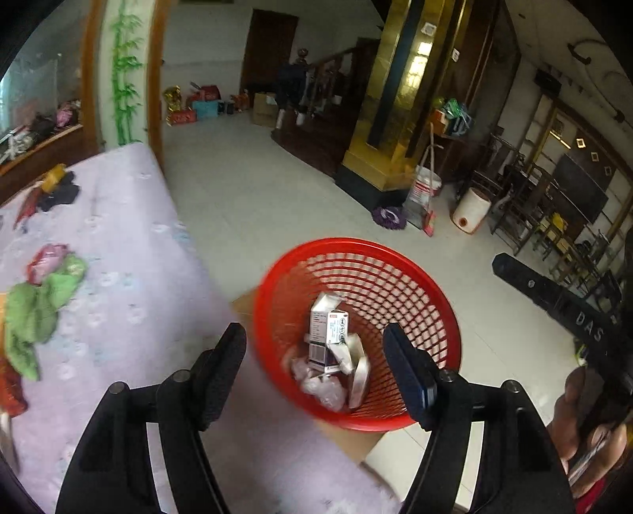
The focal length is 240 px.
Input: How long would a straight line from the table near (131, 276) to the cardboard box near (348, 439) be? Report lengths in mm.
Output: 349 millimeters
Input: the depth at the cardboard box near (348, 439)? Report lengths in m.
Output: 0.274 meters
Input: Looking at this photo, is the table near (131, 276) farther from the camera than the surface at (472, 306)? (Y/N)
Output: N
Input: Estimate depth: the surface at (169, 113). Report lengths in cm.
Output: 284.1 centimeters
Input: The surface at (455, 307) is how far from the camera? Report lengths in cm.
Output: 136.4 centimeters
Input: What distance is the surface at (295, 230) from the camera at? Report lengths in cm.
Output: 156.4 centimeters
